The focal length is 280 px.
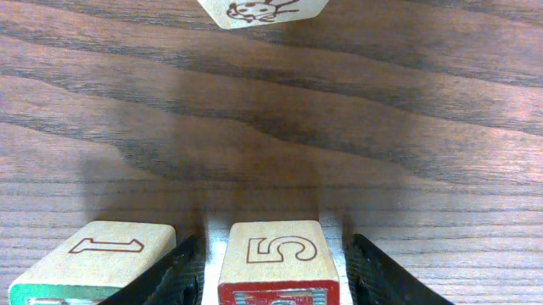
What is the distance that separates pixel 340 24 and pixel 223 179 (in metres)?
0.059

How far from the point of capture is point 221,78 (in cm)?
8.3

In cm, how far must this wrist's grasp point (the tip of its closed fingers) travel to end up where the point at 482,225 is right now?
7.6

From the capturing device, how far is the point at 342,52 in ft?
0.269

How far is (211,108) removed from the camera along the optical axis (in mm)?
85

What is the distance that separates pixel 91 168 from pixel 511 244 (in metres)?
0.149

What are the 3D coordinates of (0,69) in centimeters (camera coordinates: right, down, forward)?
(-8.0, -2.4, 8.0)

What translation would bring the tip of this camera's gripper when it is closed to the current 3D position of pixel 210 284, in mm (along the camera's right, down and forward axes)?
(-22, 14, 5)

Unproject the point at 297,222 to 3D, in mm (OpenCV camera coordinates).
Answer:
(8, 24, 93)

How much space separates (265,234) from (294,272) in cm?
2.0

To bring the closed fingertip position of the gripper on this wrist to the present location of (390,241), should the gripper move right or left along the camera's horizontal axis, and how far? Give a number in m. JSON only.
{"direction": "right", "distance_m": 0.043}

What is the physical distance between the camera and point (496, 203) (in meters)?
0.095

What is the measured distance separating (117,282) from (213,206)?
3.5cm

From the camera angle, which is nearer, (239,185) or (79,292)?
(79,292)

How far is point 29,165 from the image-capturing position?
8.7cm

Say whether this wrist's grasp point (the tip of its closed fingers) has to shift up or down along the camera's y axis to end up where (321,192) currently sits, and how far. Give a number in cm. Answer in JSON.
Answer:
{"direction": "up", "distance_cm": 2.0}

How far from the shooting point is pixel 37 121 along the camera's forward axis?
84mm

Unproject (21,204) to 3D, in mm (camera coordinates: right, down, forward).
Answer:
(-83, 17, 90)

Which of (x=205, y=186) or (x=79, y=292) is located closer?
(x=79, y=292)

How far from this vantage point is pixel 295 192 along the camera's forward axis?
0.302ft

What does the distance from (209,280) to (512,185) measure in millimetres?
111

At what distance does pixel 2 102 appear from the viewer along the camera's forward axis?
8.3cm

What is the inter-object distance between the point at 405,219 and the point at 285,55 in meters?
0.069

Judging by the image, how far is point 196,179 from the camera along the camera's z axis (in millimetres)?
90
